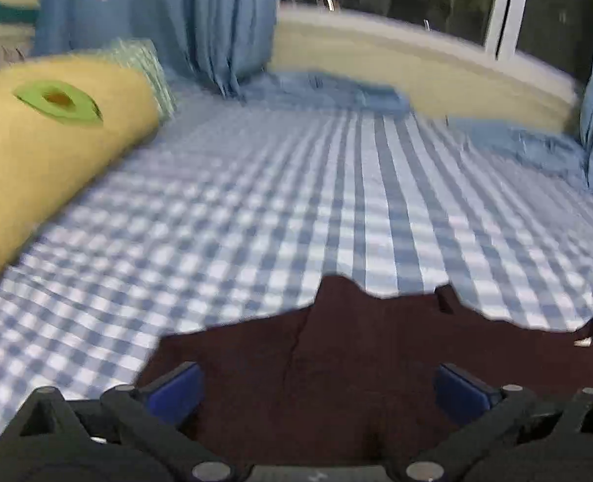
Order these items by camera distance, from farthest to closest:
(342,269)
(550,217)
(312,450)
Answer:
(550,217), (342,269), (312,450)

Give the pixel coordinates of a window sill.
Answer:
(417, 34)

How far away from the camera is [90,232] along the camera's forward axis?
0.378m

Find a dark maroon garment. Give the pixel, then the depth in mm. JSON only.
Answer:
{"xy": [364, 361], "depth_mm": 255}

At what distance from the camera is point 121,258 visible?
345mm

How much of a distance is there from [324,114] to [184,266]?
28.90 inches

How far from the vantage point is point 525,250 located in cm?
46.8

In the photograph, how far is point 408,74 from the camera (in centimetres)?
112.6

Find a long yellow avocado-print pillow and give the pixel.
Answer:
(12,155)

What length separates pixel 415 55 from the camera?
108.9 centimetres

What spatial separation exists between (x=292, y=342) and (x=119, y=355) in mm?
135

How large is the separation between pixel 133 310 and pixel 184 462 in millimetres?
260

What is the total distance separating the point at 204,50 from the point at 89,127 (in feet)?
2.244

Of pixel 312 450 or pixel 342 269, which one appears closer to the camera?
pixel 312 450

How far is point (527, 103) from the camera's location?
1091 millimetres

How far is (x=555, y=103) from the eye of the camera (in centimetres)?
106.1

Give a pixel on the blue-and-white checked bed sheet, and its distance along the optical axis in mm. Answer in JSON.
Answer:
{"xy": [315, 214], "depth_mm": 465}

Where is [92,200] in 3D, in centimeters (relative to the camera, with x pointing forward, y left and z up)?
(44.0, 27.8, 6.1)

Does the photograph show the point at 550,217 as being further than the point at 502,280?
Yes

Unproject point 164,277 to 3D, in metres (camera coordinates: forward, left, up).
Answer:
(0.330, 0.126, -0.032)

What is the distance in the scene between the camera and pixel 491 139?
103.5 cm
